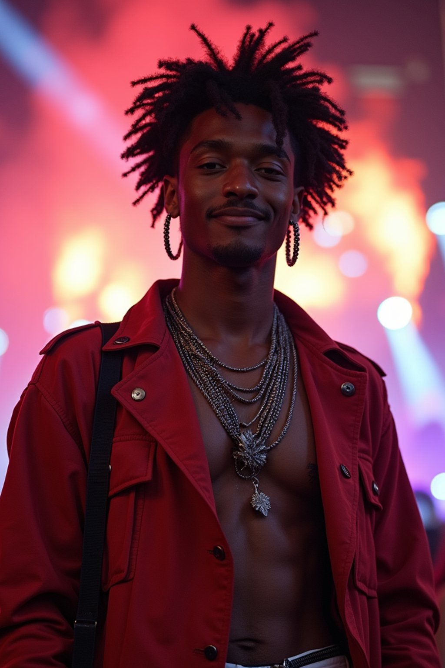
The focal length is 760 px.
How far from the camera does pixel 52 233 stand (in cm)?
347

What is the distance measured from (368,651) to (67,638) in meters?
0.67

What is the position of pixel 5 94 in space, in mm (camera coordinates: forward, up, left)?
(3568, 1121, 1017)

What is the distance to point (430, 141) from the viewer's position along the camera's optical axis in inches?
153

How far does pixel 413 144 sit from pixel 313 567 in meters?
2.76

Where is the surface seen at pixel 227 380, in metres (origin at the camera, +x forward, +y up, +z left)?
(1.87, -0.11, -0.01)

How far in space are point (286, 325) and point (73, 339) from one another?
648mm

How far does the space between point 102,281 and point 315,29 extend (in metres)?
1.73

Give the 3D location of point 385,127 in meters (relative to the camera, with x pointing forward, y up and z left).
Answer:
(3.90, 1.06, -0.84)

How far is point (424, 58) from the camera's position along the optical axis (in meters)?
3.96

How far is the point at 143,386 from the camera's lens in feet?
5.49

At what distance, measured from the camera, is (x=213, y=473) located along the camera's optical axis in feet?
5.49

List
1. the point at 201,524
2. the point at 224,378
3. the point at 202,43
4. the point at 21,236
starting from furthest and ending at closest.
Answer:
1. the point at 21,236
2. the point at 202,43
3. the point at 224,378
4. the point at 201,524

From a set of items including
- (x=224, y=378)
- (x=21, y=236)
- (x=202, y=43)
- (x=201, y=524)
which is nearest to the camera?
(x=201, y=524)

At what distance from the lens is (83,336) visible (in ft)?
5.77

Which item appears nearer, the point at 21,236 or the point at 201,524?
the point at 201,524

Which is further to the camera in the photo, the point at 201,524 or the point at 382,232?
the point at 382,232

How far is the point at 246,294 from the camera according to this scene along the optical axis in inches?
78.2

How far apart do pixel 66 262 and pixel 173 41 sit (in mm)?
1255

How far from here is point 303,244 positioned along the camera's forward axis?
3729 millimetres

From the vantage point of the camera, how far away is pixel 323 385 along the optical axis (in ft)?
6.39

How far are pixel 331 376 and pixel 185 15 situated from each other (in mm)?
2585
